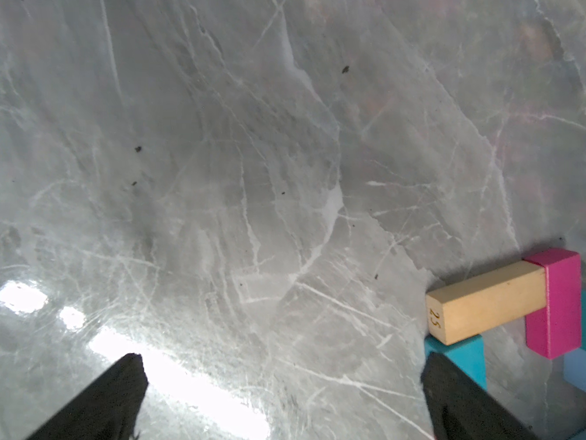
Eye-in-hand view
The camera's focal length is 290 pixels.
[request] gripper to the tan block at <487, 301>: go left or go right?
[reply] right
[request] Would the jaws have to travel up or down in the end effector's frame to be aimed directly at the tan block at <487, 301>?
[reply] Down
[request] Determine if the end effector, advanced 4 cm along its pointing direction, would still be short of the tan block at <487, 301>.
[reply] Yes
